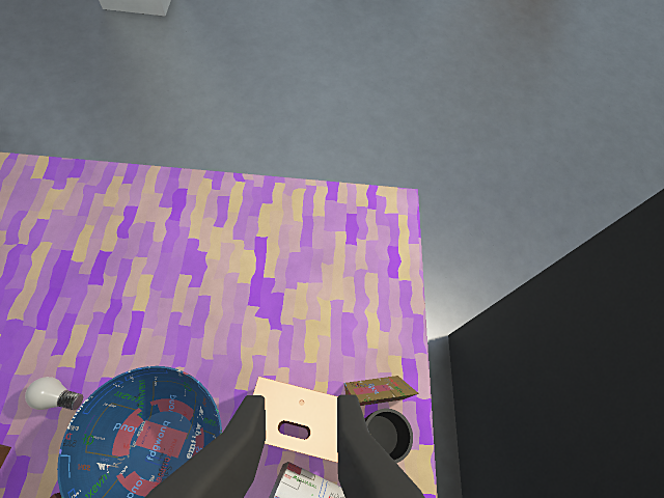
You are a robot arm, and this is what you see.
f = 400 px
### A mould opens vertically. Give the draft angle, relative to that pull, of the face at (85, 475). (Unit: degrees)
Approximately 28 deg.

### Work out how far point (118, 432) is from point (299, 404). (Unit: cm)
Approximately 19 cm.

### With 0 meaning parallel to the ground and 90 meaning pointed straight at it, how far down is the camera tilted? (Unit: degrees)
Approximately 64 deg.

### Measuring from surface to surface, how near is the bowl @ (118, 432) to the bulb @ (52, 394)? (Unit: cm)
Approximately 4 cm.

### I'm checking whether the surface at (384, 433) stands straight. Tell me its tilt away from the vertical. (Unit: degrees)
Approximately 90 deg.

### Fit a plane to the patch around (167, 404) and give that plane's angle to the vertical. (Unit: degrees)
Approximately 40 deg.

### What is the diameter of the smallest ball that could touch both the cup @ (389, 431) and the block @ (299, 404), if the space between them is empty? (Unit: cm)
Approximately 2 cm.

